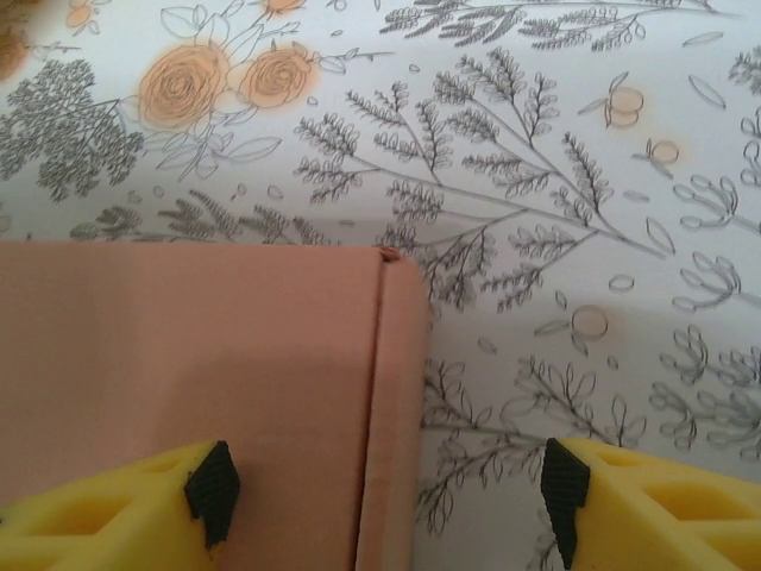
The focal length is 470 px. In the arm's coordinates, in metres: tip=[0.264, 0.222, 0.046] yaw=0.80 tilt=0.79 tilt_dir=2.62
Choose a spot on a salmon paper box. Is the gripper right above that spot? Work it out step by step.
Salmon paper box: pixel (144, 350)
Spot straight below the gripper: (389, 462)
Offset right in the image ≈ -0.055 m
Offset up in the image ≈ 0.025 m
Image right, in the arm's axes = (cos(yaw), sin(yaw)) = (cos(0.80), sin(0.80)) = (0.697, 0.717)
Image up, in the arm's axes = (-sin(yaw), cos(yaw)) = (-0.717, 0.697)
Move = offset right * image right + offset up * image up = -0.055 * (0.697, 0.717) + 0.025 * (-0.717, 0.697) = (-0.056, -0.022) m
Goal = tip + move = (0.264, 0.222) + (-0.056, -0.022) = (0.208, 0.200) m
Distance to move = sqrt((-0.056)^2 + (-0.022)^2) = 0.060 m
Lined up (within 0.02 m)? 0.060 >= 0.02, so no
